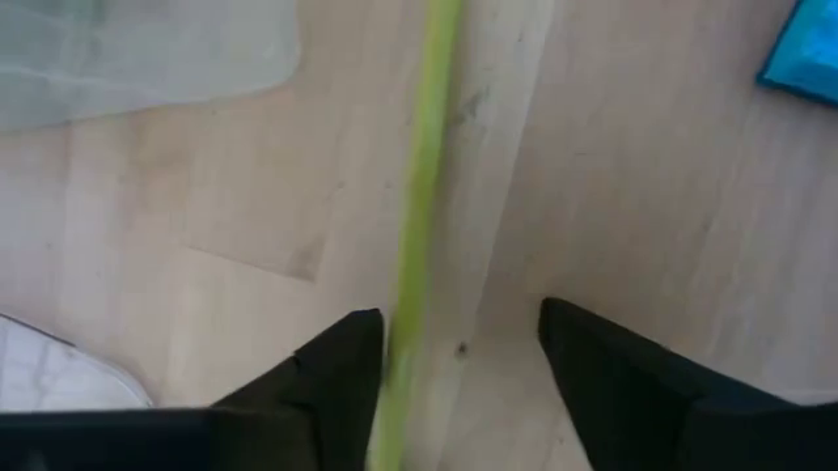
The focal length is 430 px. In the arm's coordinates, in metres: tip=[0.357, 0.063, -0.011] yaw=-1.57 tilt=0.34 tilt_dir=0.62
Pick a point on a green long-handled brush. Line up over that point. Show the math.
Green long-handled brush: pixel (422, 170)
Spot straight below the gripper: (461, 313)
Gap right in the picture ≈ -0.009 m
Gap up in the picture ≈ 0.036 m
Picture right, in the arm's axes = (cos(yaw), sin(yaw)) = (cos(-1.57), sin(-1.57)) = (0.001, -1.000)
Picture up, in the arm's axes = (-sin(yaw), cos(yaw)) = (1.000, 0.001)
Move = gap right × picture right + gap up × picture up = -0.009 × (0.001, -1.000) + 0.036 × (1.000, 0.001) = (0.036, 0.009) m
Goal = tip + move = (0.357, 0.063) + (0.036, 0.009) = (0.393, 0.072) m
Distance to move = √(0.036² + 0.009²) = 0.037 m
Already lined up (within 0.02 m)? 0.037 ≥ 0.02, so no
